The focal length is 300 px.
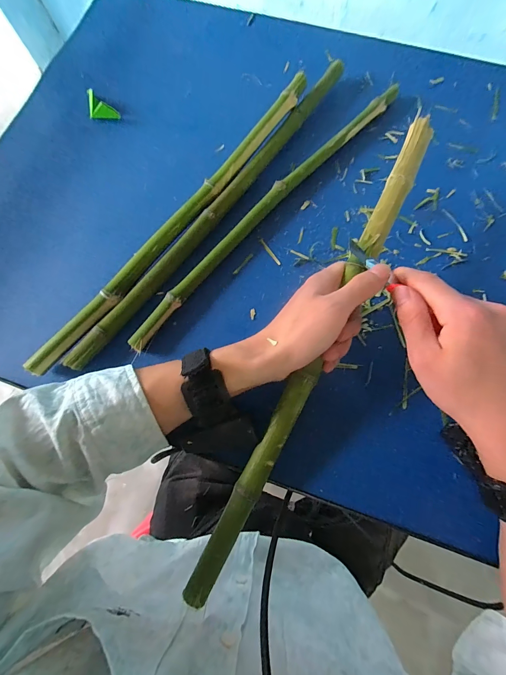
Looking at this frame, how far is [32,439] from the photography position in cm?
23.0

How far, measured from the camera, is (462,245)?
1.158ft

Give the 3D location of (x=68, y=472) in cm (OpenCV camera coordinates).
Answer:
(-14.8, 10.8, 23.8)

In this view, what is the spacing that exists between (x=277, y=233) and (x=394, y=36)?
49.77 inches

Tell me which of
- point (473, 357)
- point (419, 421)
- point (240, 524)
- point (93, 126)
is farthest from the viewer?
point (93, 126)

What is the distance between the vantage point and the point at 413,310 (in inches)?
9.49

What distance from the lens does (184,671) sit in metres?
0.216

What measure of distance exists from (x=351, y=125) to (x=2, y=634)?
0.580 metres

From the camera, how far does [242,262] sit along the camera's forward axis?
35.4cm

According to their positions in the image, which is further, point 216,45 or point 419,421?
point 216,45

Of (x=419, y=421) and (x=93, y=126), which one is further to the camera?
(x=93, y=126)

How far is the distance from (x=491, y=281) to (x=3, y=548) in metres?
0.505

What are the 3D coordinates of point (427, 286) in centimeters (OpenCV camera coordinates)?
(14.4, -4.2, 24.5)

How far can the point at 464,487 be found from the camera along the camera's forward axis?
0.274 metres

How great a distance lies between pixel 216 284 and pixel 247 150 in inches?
6.79

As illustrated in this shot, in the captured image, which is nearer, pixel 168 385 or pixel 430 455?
pixel 168 385

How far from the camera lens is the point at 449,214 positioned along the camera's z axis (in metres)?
0.365

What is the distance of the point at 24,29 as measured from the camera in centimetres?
145.0

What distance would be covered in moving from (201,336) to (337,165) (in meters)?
0.282

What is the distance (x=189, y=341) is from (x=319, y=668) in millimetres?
311

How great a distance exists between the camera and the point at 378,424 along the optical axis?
1.020 feet

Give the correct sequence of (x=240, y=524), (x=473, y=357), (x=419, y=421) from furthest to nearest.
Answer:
(x=419, y=421) > (x=240, y=524) > (x=473, y=357)

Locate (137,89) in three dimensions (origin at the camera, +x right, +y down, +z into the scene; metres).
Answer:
(-0.166, -0.358, 0.429)
